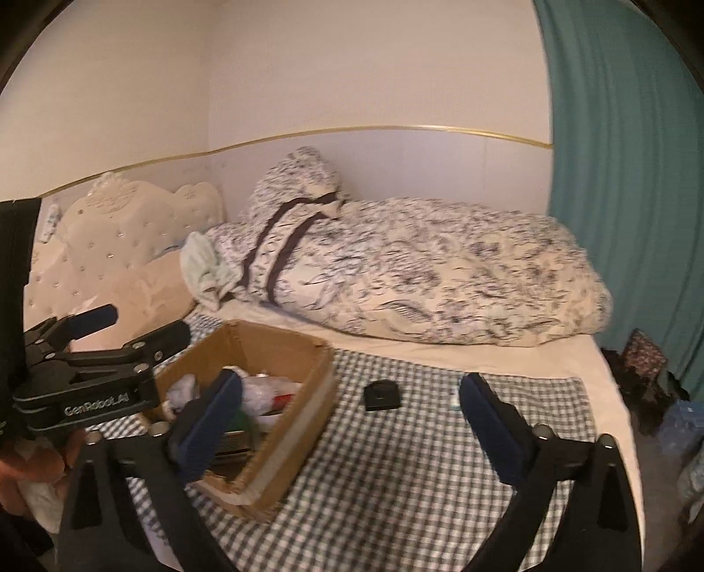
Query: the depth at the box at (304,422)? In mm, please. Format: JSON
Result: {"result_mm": 337}
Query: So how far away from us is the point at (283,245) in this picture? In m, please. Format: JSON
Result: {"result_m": 0.693}
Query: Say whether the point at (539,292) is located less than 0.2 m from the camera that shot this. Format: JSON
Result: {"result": false}
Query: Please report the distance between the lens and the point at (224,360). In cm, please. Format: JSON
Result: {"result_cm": 47.8}
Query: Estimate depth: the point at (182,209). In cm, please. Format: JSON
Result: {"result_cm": 137.4}
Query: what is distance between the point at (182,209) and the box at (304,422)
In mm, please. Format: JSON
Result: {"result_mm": 1585}
